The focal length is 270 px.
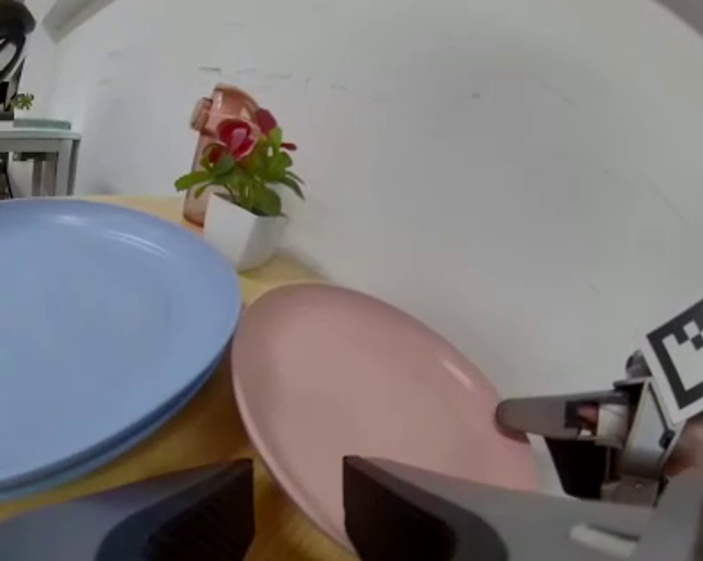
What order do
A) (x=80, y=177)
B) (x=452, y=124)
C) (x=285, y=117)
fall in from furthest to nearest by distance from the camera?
(x=80, y=177) → (x=285, y=117) → (x=452, y=124)

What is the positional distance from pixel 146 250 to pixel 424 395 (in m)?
0.269

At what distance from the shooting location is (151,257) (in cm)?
17.5

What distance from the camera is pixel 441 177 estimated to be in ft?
1.003

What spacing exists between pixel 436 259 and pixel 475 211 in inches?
2.74

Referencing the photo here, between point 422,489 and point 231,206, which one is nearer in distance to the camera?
point 422,489

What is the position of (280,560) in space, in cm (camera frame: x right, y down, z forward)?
(-2.5, 11.9, 7.2)

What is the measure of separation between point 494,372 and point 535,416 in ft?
0.467

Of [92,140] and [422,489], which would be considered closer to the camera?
[422,489]

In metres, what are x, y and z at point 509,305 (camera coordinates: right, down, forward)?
(0.182, 0.023, 0.293)

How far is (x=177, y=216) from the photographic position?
1.084 feet

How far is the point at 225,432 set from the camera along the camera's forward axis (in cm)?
11.4

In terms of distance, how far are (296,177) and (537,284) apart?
27.8 centimetres

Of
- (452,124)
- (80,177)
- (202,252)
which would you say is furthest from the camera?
(80,177)

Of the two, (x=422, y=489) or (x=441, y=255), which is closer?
(x=422, y=489)

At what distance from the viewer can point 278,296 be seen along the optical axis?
0.197m

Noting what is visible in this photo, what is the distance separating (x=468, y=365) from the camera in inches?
9.84

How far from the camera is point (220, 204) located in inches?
9.53

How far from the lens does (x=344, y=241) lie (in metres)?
0.357

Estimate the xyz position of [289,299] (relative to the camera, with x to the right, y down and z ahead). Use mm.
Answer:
(-49, 15, 207)

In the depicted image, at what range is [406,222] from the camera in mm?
326

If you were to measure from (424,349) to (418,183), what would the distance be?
0.627ft

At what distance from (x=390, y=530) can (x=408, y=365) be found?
19.1 centimetres
